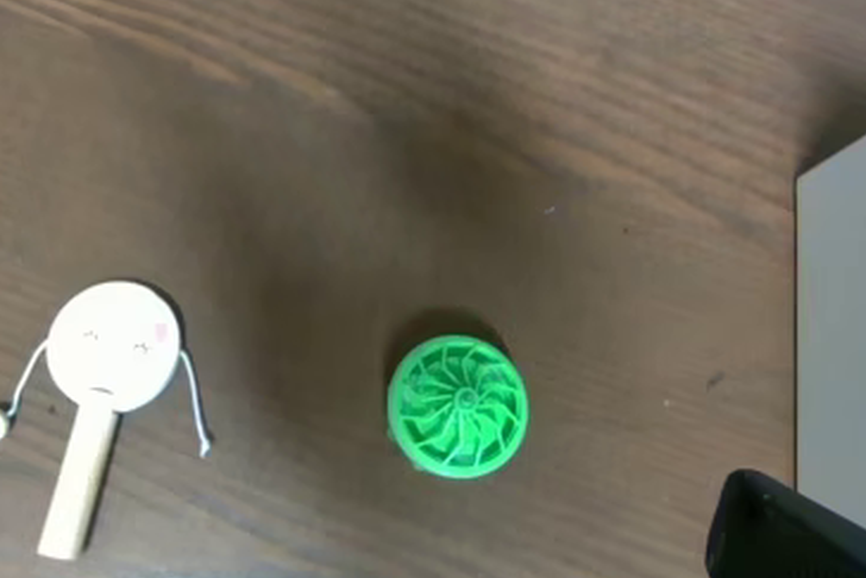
Does reaching the white rattle mean moving the hand left or right? Return JSON. Answer: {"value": "left"}
How much further along its pointing direction must the tool tip go to reach the level of the white rattle in m? Return JSON. Answer: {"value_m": 0.178}
